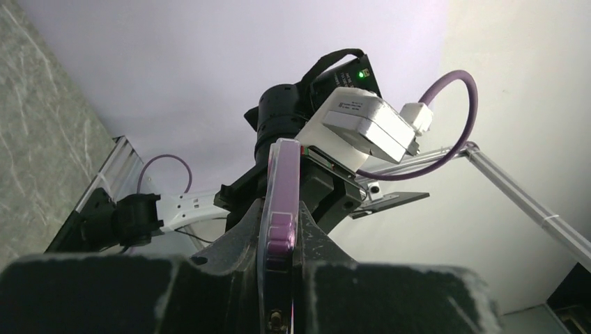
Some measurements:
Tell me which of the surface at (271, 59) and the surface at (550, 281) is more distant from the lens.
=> surface at (550, 281)
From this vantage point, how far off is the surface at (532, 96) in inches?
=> 40.3
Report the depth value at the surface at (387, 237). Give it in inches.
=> 55.4
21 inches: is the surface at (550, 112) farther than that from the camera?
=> Yep
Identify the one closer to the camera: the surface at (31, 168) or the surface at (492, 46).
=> surface at (31, 168)
